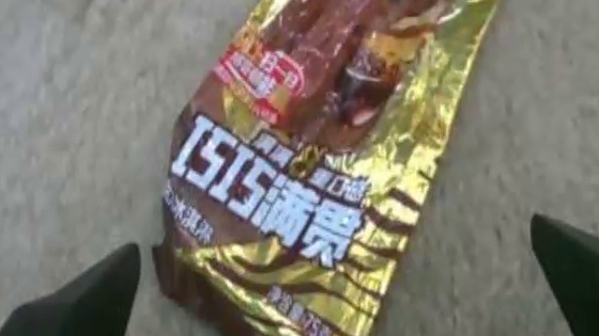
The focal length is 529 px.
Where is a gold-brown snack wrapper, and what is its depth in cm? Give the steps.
Pixel: (329, 133)
Endpoints: (229, 45), (451, 130)
Span in the image = sqrt((451 - 229)**2 + (130 - 45)**2) = 238 px
Real span ~ 7.3 cm
Depth = focal length * real span / span in the image = 529 * 7.3 / 238 = 16.2 cm
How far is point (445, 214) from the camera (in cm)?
16.6
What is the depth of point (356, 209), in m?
0.155
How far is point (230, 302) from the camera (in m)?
0.149
